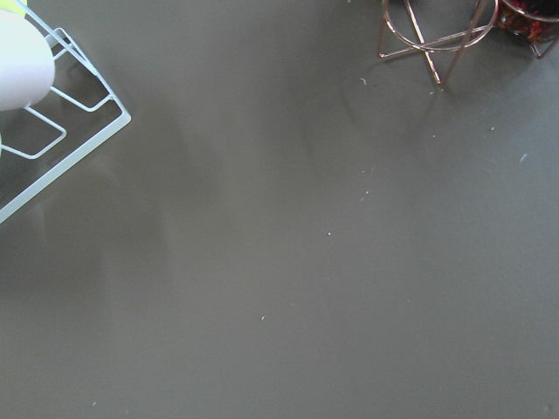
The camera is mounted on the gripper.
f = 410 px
Seen from the camera, pixel (390, 109) lies at a depth of 0.364 m.
Between pixel (65, 262) and pixel (424, 406), the one that lies farther from the camera is pixel (65, 262).
The depth of pixel (440, 143) is 0.352 m.
The depth of pixel (275, 131) is 0.373 m.
The depth of pixel (394, 102) is 0.365 m.
A straight line from pixel (65, 262) to pixel (390, 109) would be 0.327 m long.
Relative to the camera, pixel (314, 378) sits at a depth of 0.326 m.
